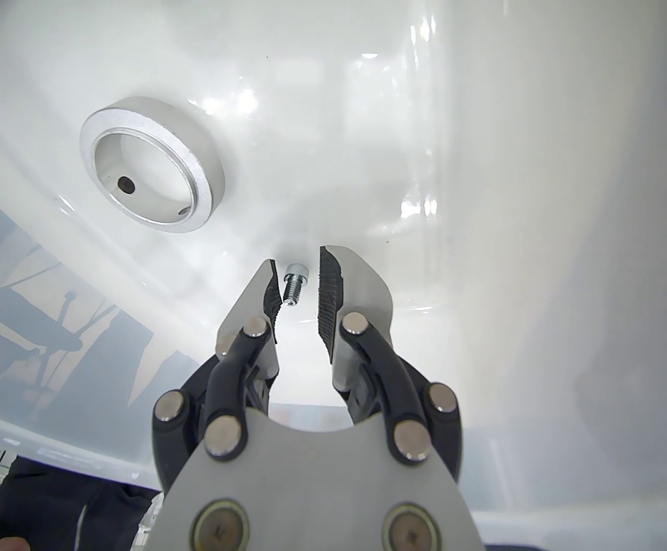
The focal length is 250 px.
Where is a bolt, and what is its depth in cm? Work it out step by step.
Pixel: (292, 287)
Endpoints: (288, 306), (299, 263)
Size in pixels = √((299 - 288)² + (306 - 263)²) = 44 px
Actual size ≈ 2.3 cm
Depth = focal length × actual size / size in pixels = 250 × 2.3 / 44 = 13.1 cm
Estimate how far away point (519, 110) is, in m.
0.071
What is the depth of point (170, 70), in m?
0.077
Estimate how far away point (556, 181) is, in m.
0.085
